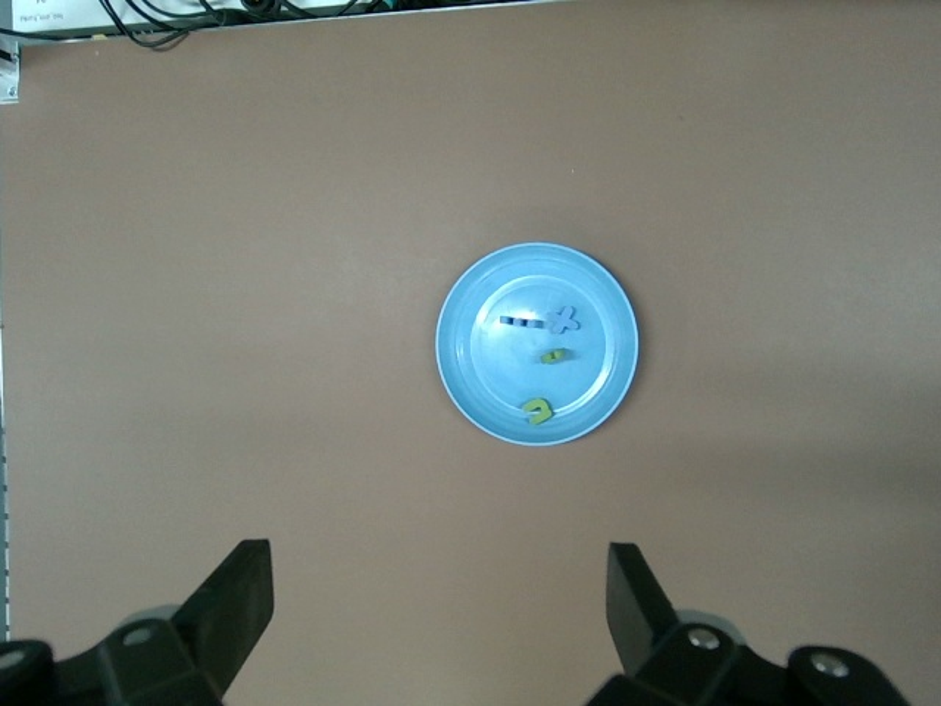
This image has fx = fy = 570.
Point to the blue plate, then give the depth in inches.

<538, 344>, 23 inches

